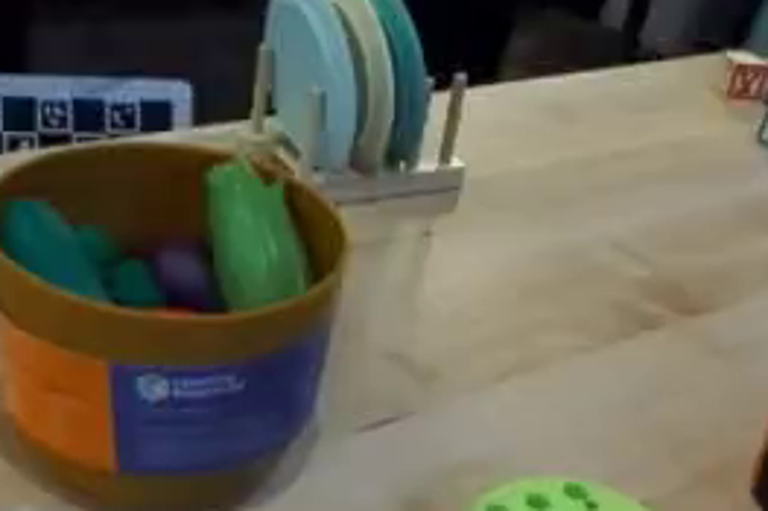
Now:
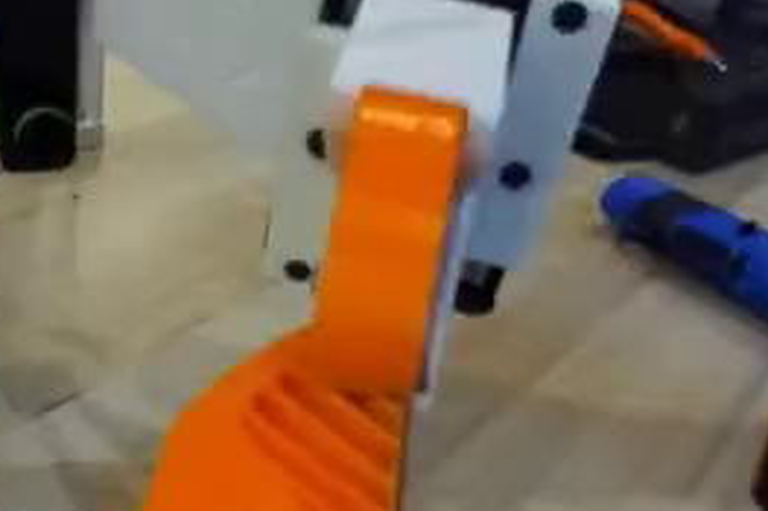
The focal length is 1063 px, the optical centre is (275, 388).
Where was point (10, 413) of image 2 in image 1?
[338, 423]
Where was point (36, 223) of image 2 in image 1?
[389, 253]
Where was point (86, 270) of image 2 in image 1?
[427, 303]
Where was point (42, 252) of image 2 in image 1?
[388, 281]
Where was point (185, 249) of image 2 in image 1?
[526, 296]
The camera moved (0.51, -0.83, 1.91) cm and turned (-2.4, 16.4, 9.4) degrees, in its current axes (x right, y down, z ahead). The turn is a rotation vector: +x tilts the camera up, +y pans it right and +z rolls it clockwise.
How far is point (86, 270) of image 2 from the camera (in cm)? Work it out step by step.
Same point in image 1: (427, 303)
Lens distortion: small
Without the rotation = (427, 303) rotated by (2.4, -16.4, -9.4) degrees = (102, 259)
Parallax in x = 102 - 86 = 16 px
Pixels from centre = 102 - 275 = -173 px
Depth = (focal length · move right - pixels from centre · move ahead) / parallax = (1063 · 0.51 - (-173) · 1.91) / 16 = (542.13 - (-330.43)) / 16 = 872.56 / 16 = 54.5 cm
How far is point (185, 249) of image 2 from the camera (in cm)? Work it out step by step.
Same point in image 1: (526, 296)
Lens distortion: small
Without the rotation = (526, 296) rotated by (2.4, -16.4, -9.4) degrees = (197, 239)
Parallax in x = 197 - 185 = 12 px
Pixels from centre = 197 - 275 = -78 px
Depth = (focal length · move right - pixels from centre · move ahead) / parallax = (1063 · 0.51 - (-78) · 1.91) / 12 = (542.13 - (-148.98)) / 12 = 691.11 / 12 = 57.6 cm
